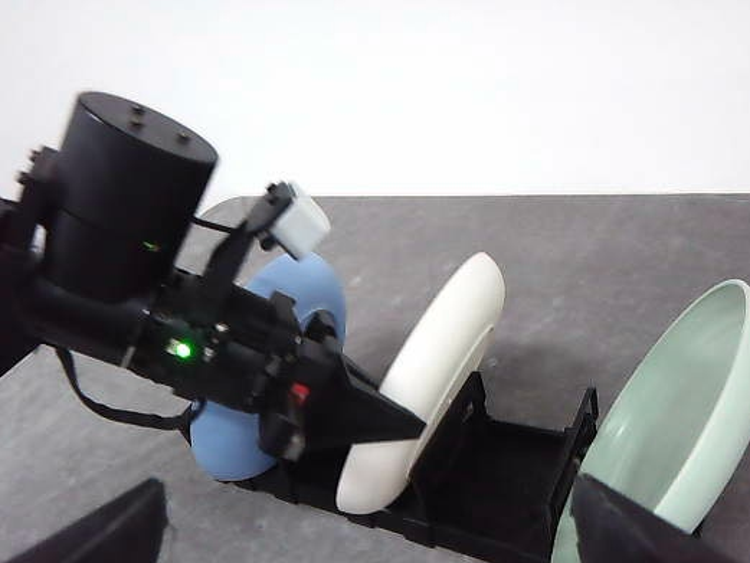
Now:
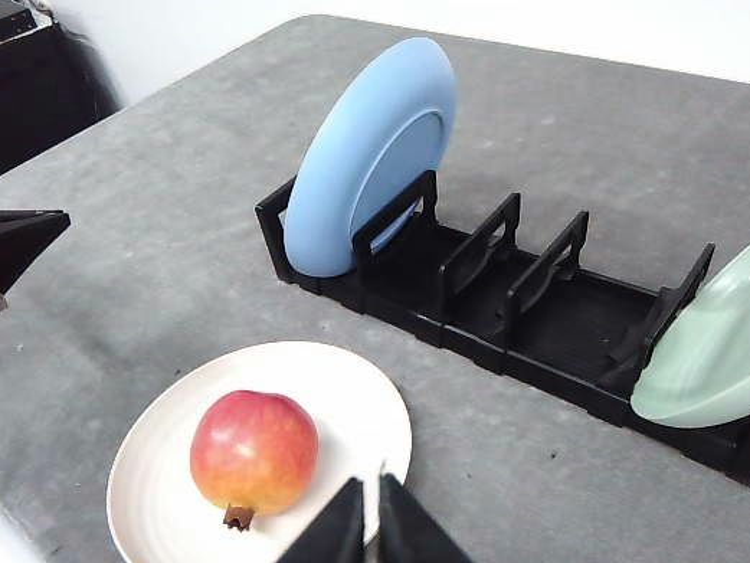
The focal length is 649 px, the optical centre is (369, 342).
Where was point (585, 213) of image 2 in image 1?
[476, 374]
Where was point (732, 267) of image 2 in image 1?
[619, 404]
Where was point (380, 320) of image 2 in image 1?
[313, 507]
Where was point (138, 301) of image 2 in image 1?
hidden
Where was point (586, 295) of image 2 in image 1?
[502, 444]
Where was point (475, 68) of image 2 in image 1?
[379, 224]
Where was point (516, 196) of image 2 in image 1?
hidden
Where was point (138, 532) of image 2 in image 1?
out of view
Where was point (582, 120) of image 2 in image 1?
hidden
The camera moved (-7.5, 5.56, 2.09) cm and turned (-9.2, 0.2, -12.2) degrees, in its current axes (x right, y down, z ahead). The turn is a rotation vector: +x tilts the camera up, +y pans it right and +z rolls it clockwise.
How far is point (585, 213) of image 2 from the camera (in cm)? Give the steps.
Same point in image 1: (476, 374)
Lens distortion: small
With the camera's turn undone = (476, 374) rotated by (9.2, -0.2, 12.2) degrees = (476, 292)
Shift in x = 476 - 585 = -109 px
Pixels from centre = 476 - 369 = 107 px
Depth = (focal length * move right - pixels from centre * move ahead) / shift = (649 * (-7.5) - 107 * 2.09) / (-109) = (-4867.5 - 223.63) / (-109) = -5091.13 / (-109) = 46.7 cm
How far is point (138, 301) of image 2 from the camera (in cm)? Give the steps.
Same point in image 1: hidden, so can't triangulate
Depth ≈ 60.1 cm
